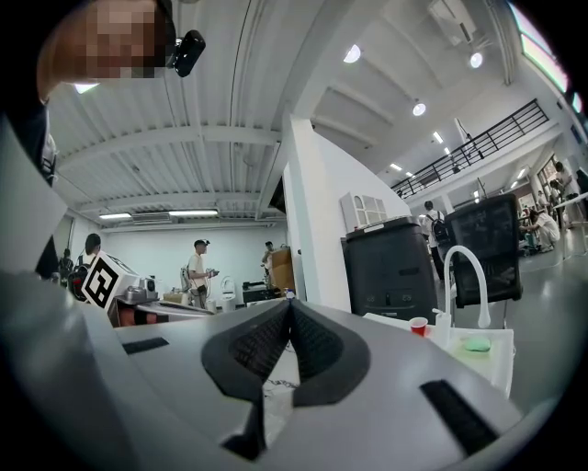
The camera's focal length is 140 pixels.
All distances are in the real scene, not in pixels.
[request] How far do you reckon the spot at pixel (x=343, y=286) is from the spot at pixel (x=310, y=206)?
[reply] 61.0 centimetres
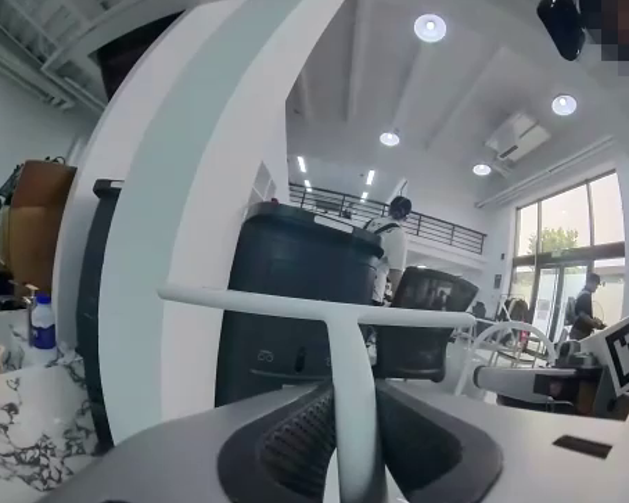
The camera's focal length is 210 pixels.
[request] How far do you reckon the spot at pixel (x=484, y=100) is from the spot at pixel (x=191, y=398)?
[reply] 607.6 centimetres
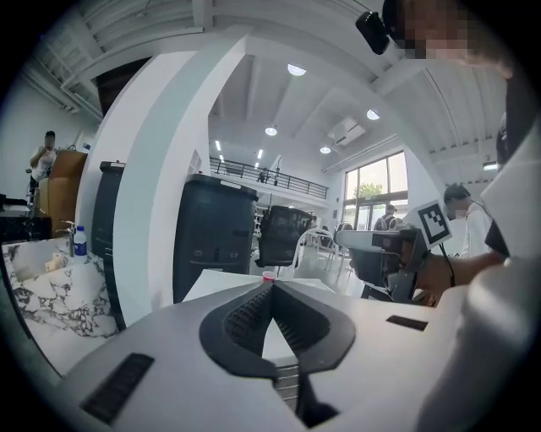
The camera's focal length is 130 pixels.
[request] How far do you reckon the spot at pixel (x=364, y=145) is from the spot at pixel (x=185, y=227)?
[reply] 632.3 centimetres
